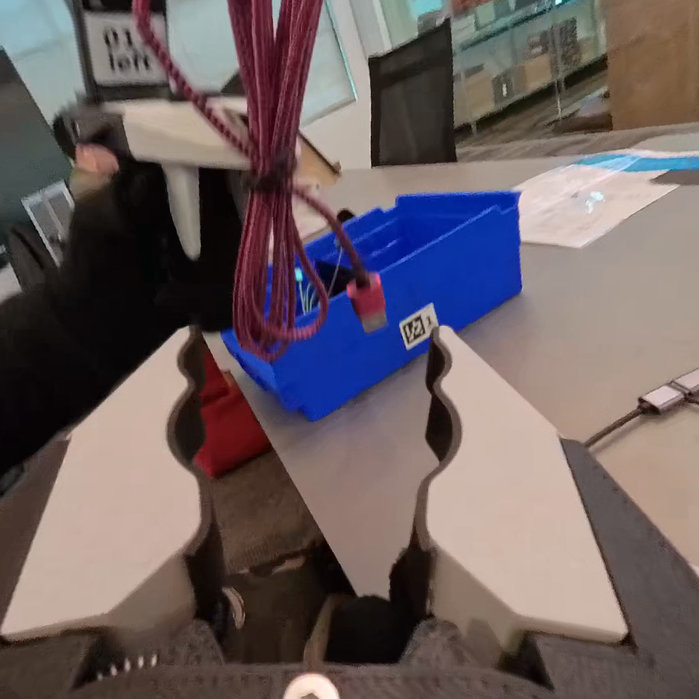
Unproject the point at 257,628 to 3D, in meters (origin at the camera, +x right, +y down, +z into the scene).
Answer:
(-0.066, 0.197, 0.320)

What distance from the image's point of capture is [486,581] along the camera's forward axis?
0.215ft

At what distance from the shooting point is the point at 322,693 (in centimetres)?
5.0

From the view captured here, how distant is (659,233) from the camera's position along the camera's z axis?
1.736 feet

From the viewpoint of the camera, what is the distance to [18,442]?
32.8 centimetres

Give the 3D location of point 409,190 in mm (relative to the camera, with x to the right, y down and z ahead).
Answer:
(133, -370, 1181)

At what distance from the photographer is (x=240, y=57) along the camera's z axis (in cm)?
13.9

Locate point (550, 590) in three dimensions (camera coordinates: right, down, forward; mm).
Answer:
(27, 33, 65)

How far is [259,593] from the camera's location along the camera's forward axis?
349mm

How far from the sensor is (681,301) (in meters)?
0.41

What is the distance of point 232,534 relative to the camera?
1363 millimetres

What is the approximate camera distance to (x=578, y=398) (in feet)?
1.17

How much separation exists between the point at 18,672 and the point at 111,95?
282mm
